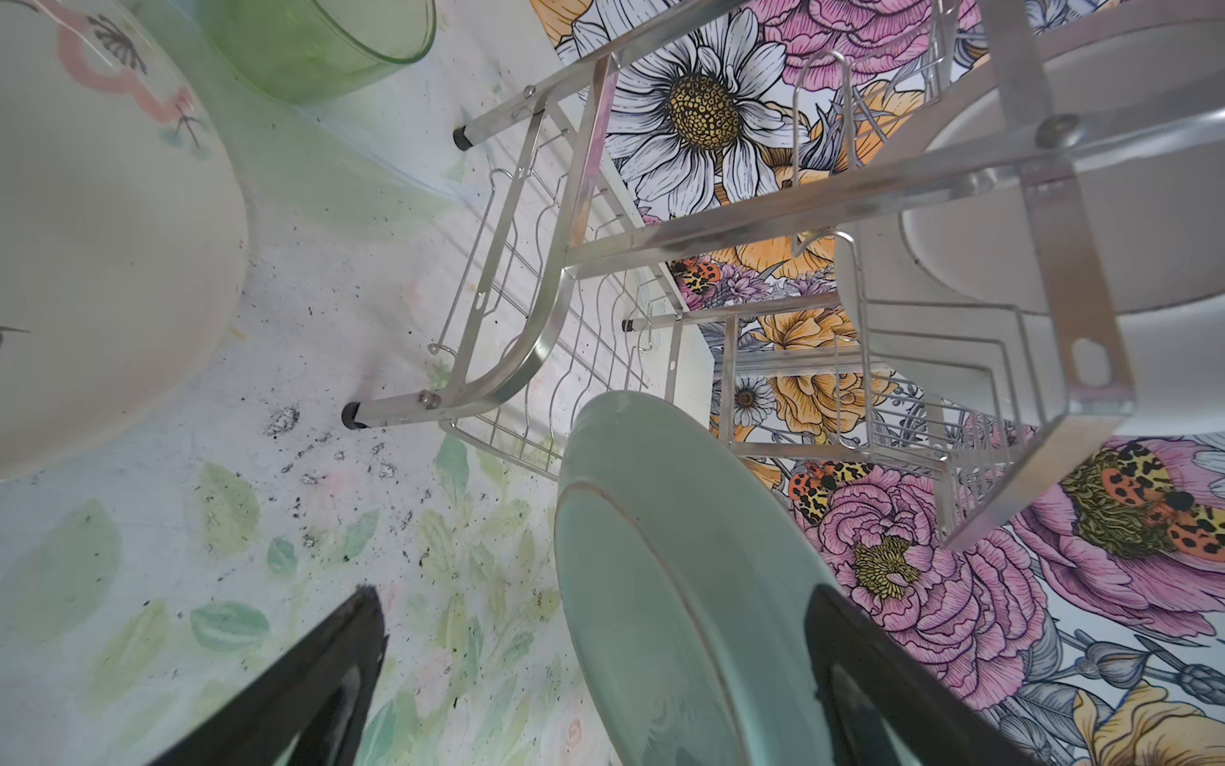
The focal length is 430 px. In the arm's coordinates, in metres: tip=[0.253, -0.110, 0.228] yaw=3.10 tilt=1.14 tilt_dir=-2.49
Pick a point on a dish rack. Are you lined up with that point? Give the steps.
Dish rack: pixel (1002, 482)
Where the gripper would land if it went straight down: (196, 525)
Error right in the picture ≈ 0.141 m
Error up in the picture ≈ 0.019 m
Picture right, in the arm's axes = (cos(yaw), sin(yaw)) = (cos(3.10), sin(3.10)) = (-0.999, 0.042)
Picture up, in the arm's axes = (-sin(yaw), cos(yaw)) = (-0.042, -0.999)
Move = error right × picture right + error up × picture up = 0.141 × (-0.999, 0.042) + 0.019 × (-0.042, -0.999) = (-0.142, -0.013) m
Goal = tip + move = (0.253, -0.110) + (-0.142, -0.013) = (0.111, -0.123) m
Distance to move = √((-0.142)² + (-0.013)²) = 0.143 m
Lined up (within 0.02 m)? 0.143 ≥ 0.02, so no
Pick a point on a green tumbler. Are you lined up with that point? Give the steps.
Green tumbler: pixel (308, 49)
Where the gripper would land if it went straight down: (196, 525)
Error right in the picture ≈ -0.004 m
Error up in the picture ≈ 0.201 m
Picture right, in the arm's axes = (cos(yaw), sin(yaw)) = (cos(3.10), sin(3.10)) = (-0.999, 0.042)
Picture up, in the arm's axes = (-sin(yaw), cos(yaw)) = (-0.042, -0.999)
Move = error right × picture right + error up × picture up = -0.004 × (-0.999, 0.042) + 0.201 × (-0.042, -0.999) = (-0.004, -0.201) m
Goal = tip + move = (0.253, -0.110) + (-0.004, -0.201) = (0.249, -0.311) m
Distance to move = √((-0.004)² + (-0.201)²) = 0.201 m
Lined up (within 0.02 m)? 0.201 ≥ 0.02, so no
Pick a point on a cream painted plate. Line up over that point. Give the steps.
Cream painted plate: pixel (121, 198)
Where the gripper would land if it went straight down: (196, 525)
Error right in the picture ≈ -0.041 m
Error up in the picture ≈ 0.135 m
Picture right, in the arm's axes = (cos(yaw), sin(yaw)) = (cos(3.10), sin(3.10)) = (-0.999, 0.042)
Picture up, in the arm's axes = (-sin(yaw), cos(yaw)) = (-0.042, -0.999)
Move = error right × picture right + error up × picture up = -0.041 × (-0.999, 0.042) + 0.135 × (-0.042, -0.999) = (0.035, -0.137) m
Goal = tip + move = (0.253, -0.110) + (0.035, -0.137) = (0.288, -0.247) m
Distance to move = √(0.035² + (-0.137)²) = 0.141 m
Lined up already (within 0.02 m)? 0.141 ≥ 0.02, so no
